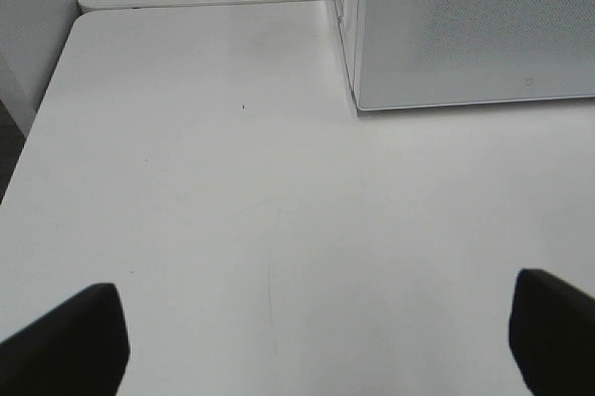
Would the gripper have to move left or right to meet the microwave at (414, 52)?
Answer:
Right.
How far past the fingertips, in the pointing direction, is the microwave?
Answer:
396 mm.
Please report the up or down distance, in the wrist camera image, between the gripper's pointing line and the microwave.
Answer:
52 mm up.
